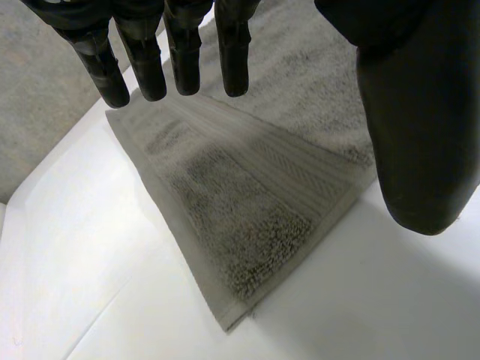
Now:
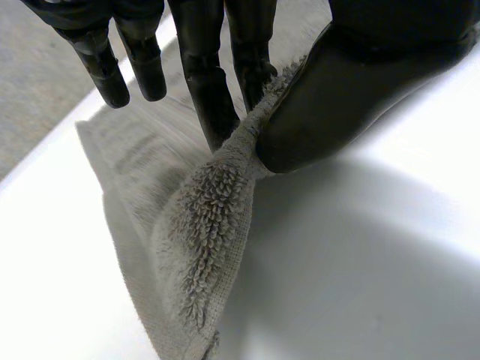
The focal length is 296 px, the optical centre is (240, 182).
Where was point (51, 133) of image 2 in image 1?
[78, 123]
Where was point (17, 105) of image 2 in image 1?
[48, 97]
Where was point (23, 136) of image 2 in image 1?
[53, 126]
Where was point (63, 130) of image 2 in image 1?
[90, 120]
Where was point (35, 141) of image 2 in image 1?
[64, 130]
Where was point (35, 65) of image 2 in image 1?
[63, 59]
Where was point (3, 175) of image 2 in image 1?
[37, 163]
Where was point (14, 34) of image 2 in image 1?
[44, 31]
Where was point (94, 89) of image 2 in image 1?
hidden
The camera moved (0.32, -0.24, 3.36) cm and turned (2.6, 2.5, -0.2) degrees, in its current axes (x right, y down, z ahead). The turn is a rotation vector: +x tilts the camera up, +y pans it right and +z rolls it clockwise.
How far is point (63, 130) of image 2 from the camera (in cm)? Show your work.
In image 1: (90, 120)
Lens distortion: small
With the camera's turn undone = (90, 120) rotated by (-2.6, -2.5, 0.2) degrees = (75, 132)
Parallax in x = 75 - 63 = 12 px
Pixels from centre = 75 - 240 = -165 px
Depth = (focal length * move right - pixels from centre * move ahead) / parallax = (296 * 0.32 - (-165) * 3.36) / 12 = (94.72 - (-554.4)) / 12 = 649.12 / 12 = 54.1 cm
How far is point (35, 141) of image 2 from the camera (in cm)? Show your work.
In image 1: (64, 130)
Lens distortion: small
With the camera's turn undone = (64, 130) rotated by (-2.6, -2.5, 0.2) degrees = (48, 142)
Parallax in x = 48 - 35 = 13 px
Pixels from centre = 48 - 240 = -192 px
Depth = (focal length * move right - pixels from centre * move ahead) / parallax = (296 * 0.32 - (-192) * 3.36) / 13 = (94.72 - (-645.12)) / 13 = 739.84 / 13 = 56.9 cm
